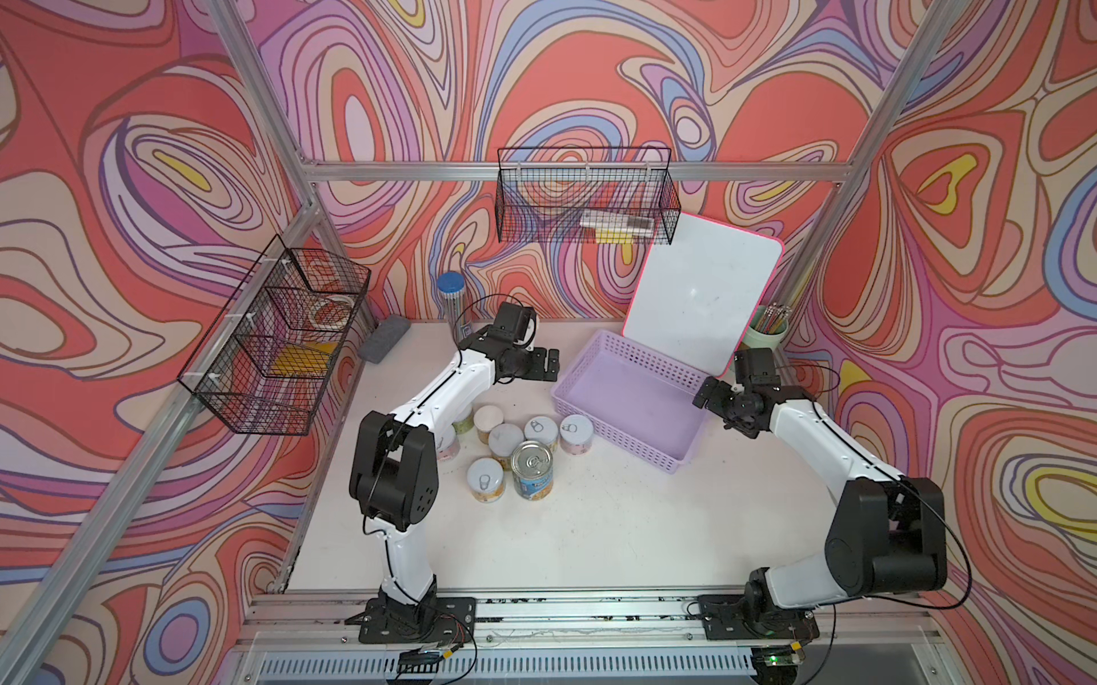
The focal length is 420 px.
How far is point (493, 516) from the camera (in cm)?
88.6
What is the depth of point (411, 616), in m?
0.638
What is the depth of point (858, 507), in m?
0.443
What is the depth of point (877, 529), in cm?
43.8
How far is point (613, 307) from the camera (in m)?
1.240
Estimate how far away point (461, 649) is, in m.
0.727
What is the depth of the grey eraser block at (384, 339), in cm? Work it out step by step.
Edges: (364, 359), (404, 319)
Real size ≈ 15.8 cm
Size in the image = √((404 - 364)² + (359 - 319)²) = 57 px
Depth = focal length · real size / size in the image = 420 · 15.8 / 57 = 116.4 cm
